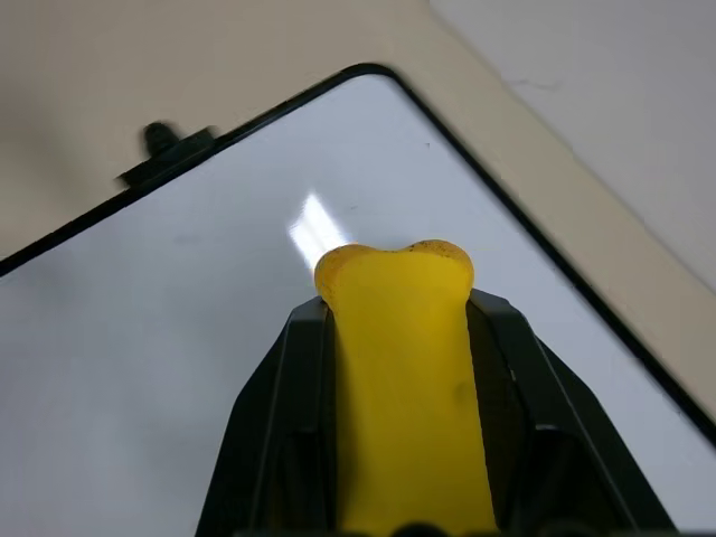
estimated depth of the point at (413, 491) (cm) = 7.9
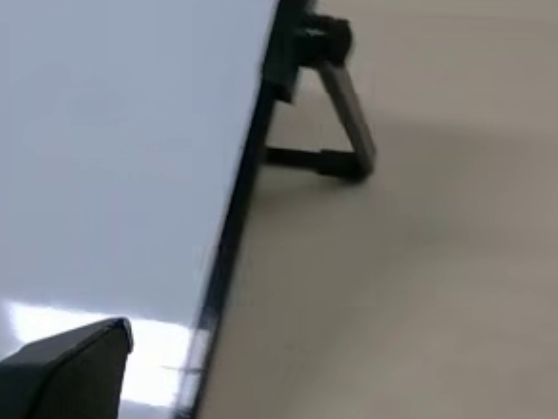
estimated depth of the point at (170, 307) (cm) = 19.0
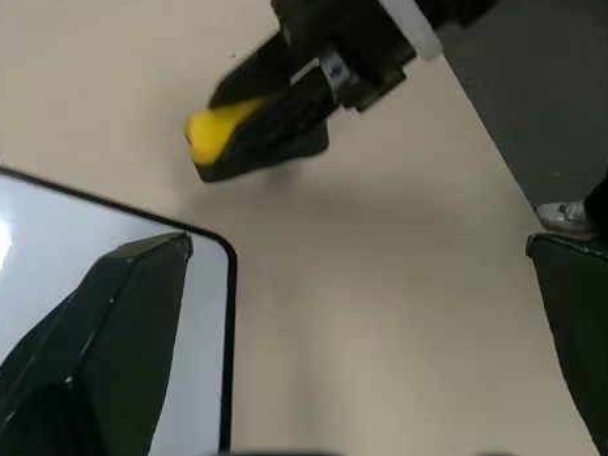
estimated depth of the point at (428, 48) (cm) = 19.3
